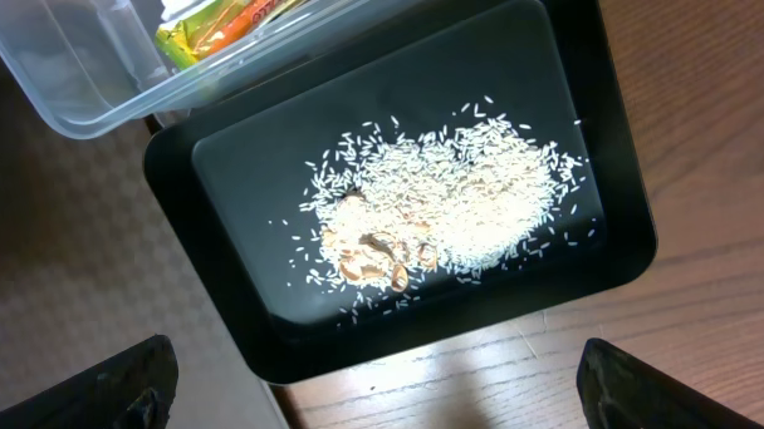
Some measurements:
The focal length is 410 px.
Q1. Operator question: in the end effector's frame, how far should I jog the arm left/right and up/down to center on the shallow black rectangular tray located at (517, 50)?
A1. right: 8.6 cm and up: 6.5 cm

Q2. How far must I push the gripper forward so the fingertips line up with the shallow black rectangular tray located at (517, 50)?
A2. 19.4 cm

